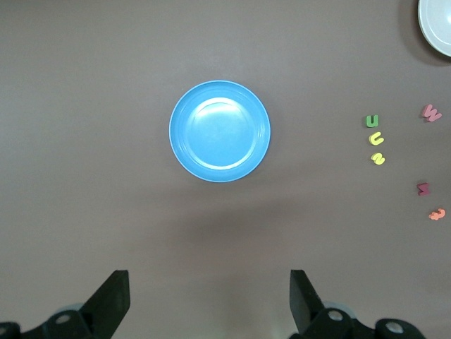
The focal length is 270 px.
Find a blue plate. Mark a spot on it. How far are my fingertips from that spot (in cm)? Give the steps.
Where the fingertips would meet: at (210, 276), depth ~ 16.4 cm
Blue plate: at (220, 128), depth ~ 54.8 cm
Ahead = object depth - fingertip depth = 54.8 - 16.4 = 38.4 cm
Right of the fingertips ~ -0.5 cm
Down from the fingertips ~ -15.0 cm
Distance = sqrt(ahead**2 + right**2 + down**2) = sqrt(38.4**2 + (-0.5)**2 + (-15.0)**2) = 41.2 cm
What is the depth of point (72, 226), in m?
0.590
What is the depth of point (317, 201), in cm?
58.3
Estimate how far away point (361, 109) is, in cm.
54.8
